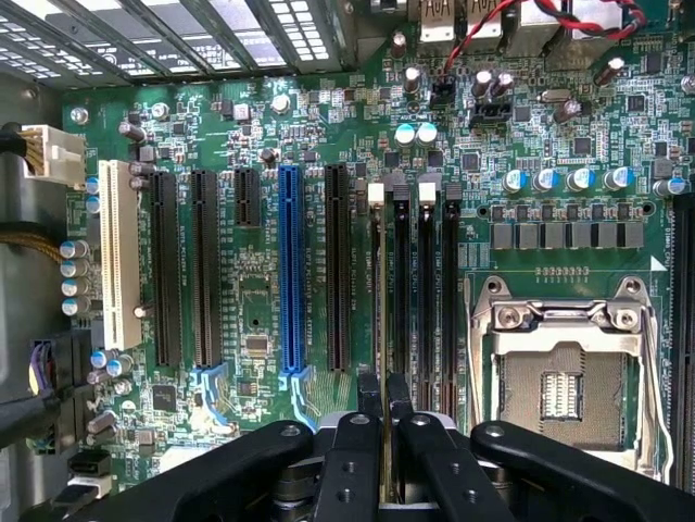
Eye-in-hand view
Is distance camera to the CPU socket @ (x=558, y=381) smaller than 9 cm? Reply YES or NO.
NO

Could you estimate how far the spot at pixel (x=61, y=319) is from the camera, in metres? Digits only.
0.208

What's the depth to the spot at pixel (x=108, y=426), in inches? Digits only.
8.2

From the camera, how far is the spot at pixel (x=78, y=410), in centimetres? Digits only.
20.0

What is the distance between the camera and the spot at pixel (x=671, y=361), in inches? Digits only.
6.9

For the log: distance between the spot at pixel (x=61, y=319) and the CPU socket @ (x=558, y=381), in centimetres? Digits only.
23.3

